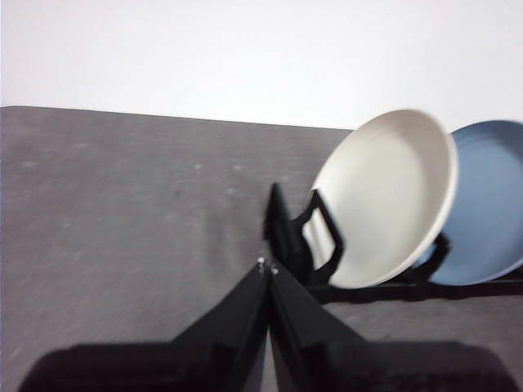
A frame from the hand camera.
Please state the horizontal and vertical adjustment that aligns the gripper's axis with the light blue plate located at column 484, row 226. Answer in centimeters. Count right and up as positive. 23.9, -10.4
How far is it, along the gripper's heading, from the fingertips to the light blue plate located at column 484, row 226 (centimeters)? 25.9
